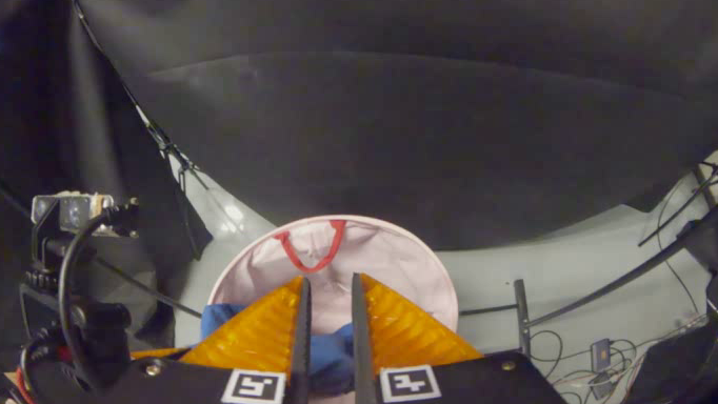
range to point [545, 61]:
15.6 inches
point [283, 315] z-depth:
4.5 inches
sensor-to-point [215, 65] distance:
18.9 inches
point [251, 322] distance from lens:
4.2 inches
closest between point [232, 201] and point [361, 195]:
Point [361, 195]
